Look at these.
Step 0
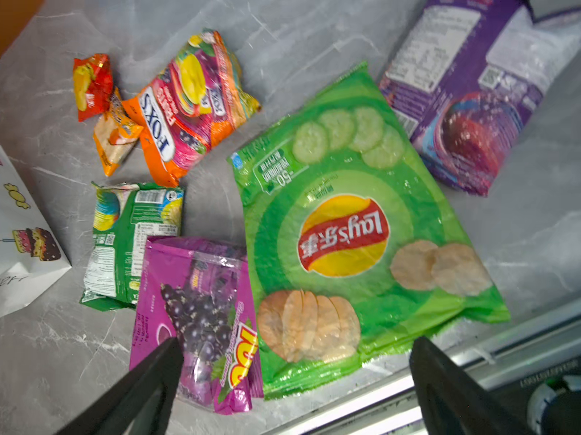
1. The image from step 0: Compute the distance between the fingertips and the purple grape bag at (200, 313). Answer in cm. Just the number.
15.8
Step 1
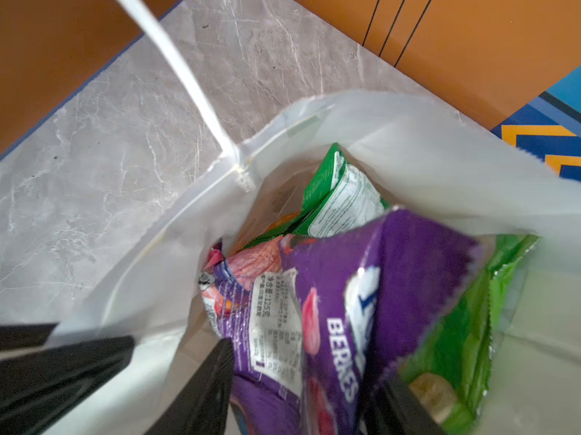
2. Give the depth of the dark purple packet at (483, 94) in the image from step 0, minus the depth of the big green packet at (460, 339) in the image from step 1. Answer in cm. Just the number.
2.9
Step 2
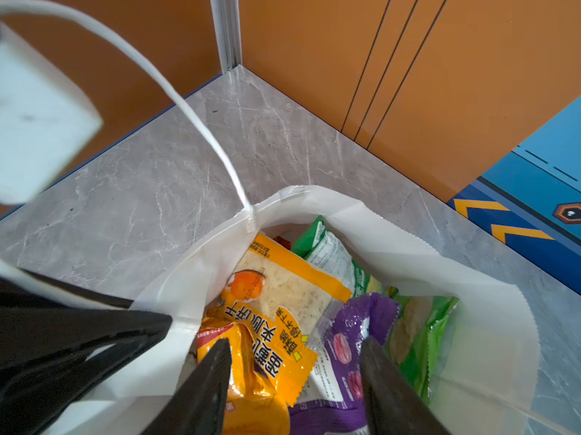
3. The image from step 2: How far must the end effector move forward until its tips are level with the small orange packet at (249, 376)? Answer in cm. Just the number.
3.3
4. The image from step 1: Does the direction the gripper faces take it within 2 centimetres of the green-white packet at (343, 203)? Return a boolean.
False
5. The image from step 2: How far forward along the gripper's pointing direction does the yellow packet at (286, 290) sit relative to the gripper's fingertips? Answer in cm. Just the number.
7.4
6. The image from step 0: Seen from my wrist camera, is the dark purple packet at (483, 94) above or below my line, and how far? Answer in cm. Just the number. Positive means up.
+7.8
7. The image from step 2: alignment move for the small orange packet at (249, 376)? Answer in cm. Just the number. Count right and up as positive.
-2.7, -7.0
